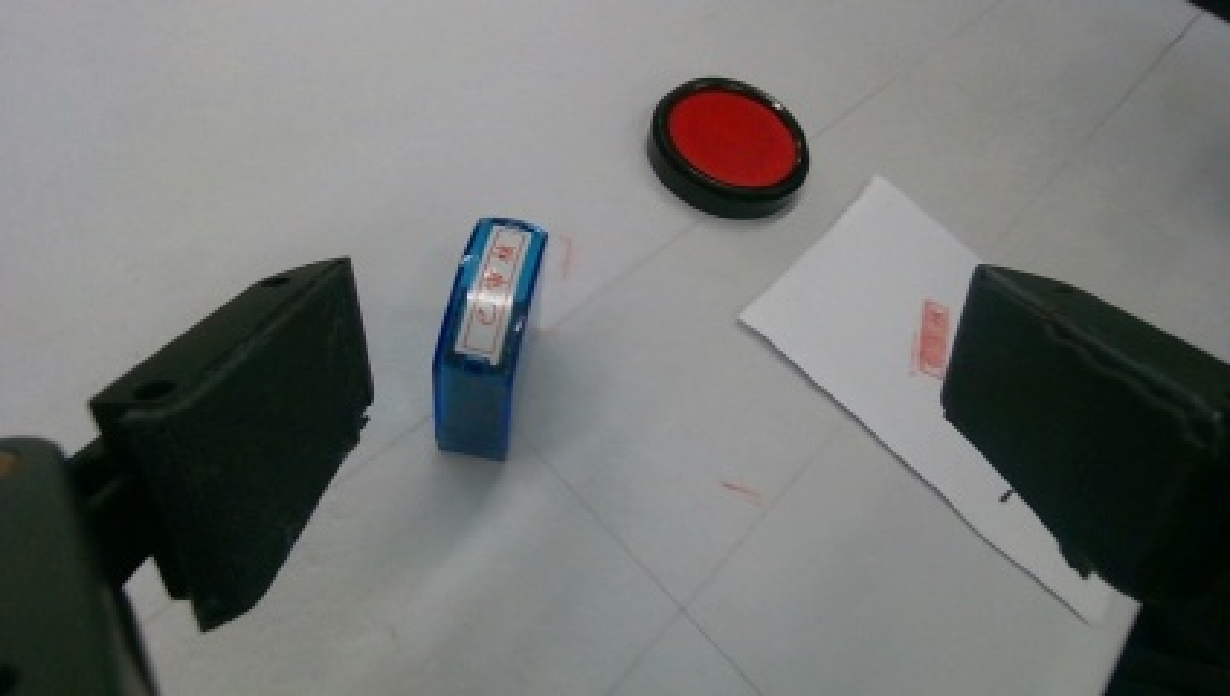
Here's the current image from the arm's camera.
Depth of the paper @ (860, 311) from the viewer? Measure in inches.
9.6 in
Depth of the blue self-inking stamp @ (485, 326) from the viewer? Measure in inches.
5.8 in
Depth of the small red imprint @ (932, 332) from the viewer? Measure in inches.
9.7 in
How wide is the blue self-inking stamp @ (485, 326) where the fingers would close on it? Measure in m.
0.018 m
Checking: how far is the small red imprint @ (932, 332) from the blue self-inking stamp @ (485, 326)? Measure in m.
0.184 m
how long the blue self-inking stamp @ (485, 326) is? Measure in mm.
67 mm
